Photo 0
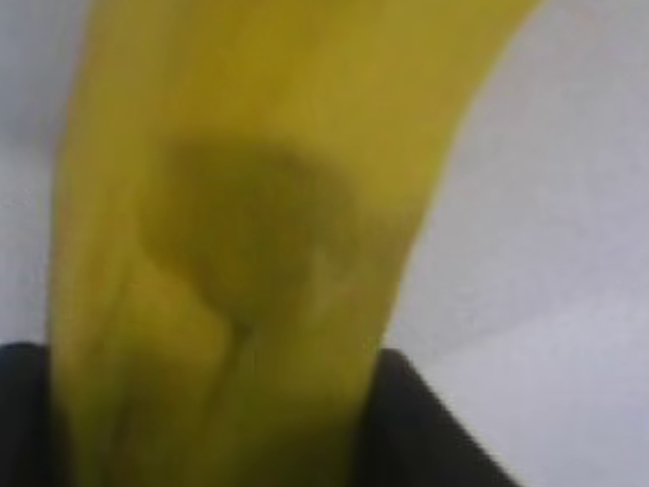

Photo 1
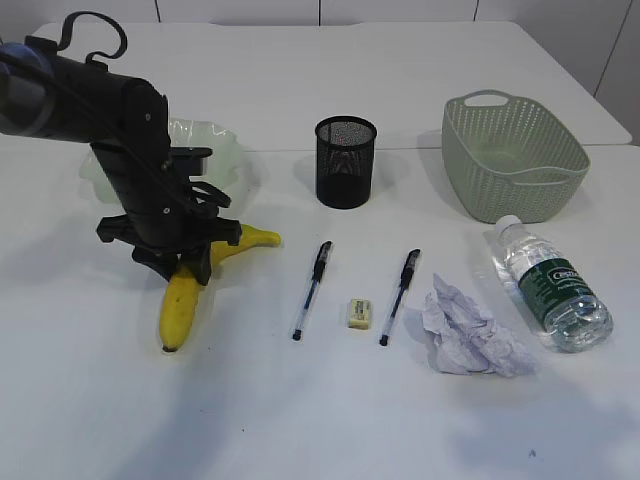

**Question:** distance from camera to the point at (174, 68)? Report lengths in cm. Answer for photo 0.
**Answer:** 8.5 cm.

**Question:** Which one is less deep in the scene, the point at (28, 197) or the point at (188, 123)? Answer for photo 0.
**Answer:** The point at (188, 123).

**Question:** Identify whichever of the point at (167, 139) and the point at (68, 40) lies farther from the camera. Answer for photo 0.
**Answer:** The point at (68, 40).

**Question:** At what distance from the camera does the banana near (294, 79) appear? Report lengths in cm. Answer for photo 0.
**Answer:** 8.4 cm.

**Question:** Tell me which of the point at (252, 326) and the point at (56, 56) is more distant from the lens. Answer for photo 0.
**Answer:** The point at (56, 56).

